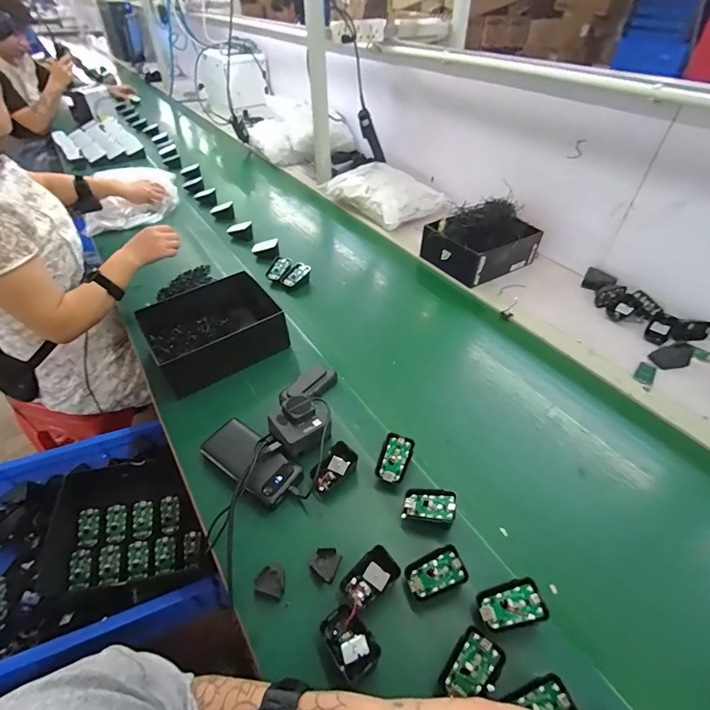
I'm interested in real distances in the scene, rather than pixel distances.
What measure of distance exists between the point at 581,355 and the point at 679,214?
1.137 ft

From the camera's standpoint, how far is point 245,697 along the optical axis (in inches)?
13.73

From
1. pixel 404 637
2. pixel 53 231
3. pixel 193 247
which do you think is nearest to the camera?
pixel 404 637

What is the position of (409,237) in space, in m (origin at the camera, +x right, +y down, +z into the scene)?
(0.163, -0.349, 1.160)

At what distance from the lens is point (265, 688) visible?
355 mm

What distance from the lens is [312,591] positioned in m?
0.480

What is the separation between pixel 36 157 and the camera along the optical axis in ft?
7.004

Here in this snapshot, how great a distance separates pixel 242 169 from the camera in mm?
1796

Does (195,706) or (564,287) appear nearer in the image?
(195,706)

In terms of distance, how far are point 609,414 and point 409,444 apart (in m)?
0.372

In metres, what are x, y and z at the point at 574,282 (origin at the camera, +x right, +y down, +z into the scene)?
(0.536, -0.176, 0.951)

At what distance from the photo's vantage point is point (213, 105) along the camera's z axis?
7.310 feet

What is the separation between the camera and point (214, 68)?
2046 mm

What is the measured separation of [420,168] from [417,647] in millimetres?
1337

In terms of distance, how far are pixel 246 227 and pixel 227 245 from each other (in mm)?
85

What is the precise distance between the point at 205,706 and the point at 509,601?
0.323 meters

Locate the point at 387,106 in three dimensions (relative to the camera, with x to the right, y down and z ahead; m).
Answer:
(0.107, -0.816, 1.280)

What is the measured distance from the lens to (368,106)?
1.305 m

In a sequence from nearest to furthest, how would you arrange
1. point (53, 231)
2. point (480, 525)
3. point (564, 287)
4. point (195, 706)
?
point (195, 706), point (480, 525), point (53, 231), point (564, 287)

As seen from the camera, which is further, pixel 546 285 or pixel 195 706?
pixel 546 285

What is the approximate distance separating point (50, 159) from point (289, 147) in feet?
5.234

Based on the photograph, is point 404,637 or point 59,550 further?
point 59,550

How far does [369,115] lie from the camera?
1298mm
